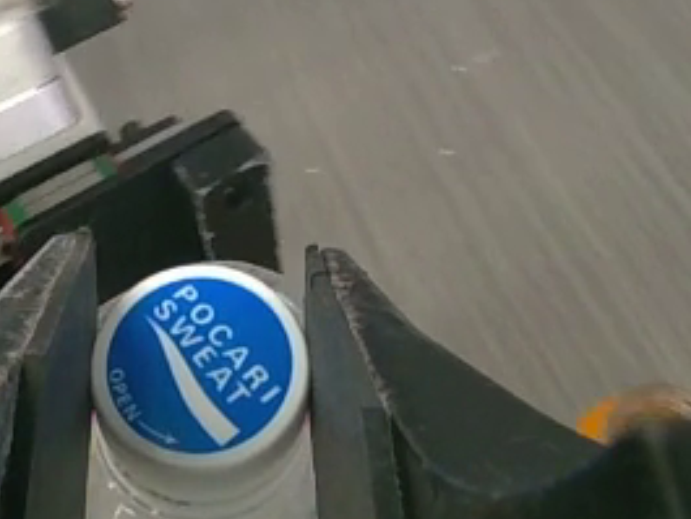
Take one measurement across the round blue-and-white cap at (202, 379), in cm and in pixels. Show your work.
Real size ~ 2.7 cm
Opposite edges: (202, 264), (202, 470)
Size in pixels = 470 - 264 = 206 px
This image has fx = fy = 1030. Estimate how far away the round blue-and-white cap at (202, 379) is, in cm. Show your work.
Depth = focal length * real size / size in pixels = 1030 * 2.7 / 206 = 13.5 cm
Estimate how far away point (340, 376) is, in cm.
11.9
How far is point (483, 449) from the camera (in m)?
0.074
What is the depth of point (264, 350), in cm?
13.8
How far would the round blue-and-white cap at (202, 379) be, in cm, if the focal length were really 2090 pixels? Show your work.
Depth = focal length * real size / size in pixels = 2090 * 2.7 / 206 = 27.4 cm
